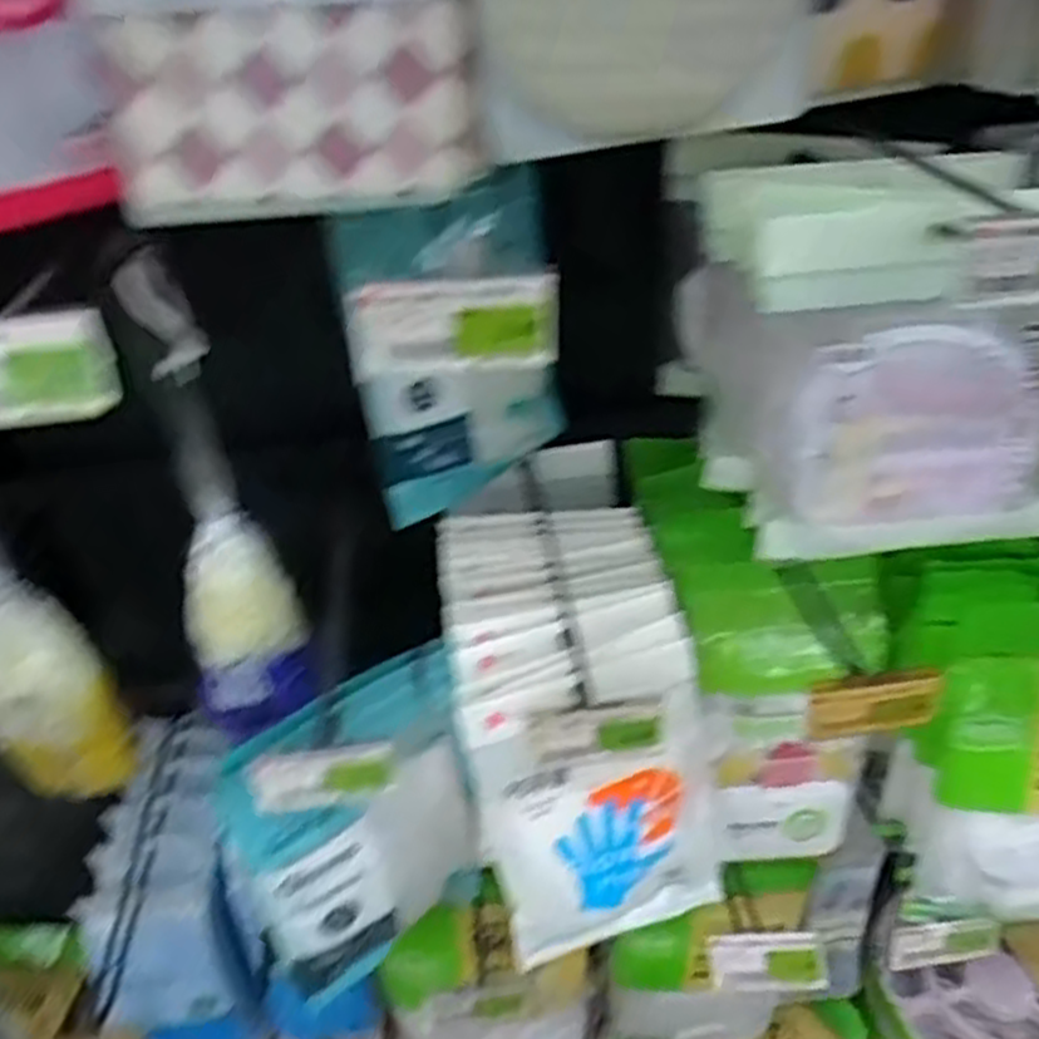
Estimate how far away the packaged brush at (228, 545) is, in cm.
68.9
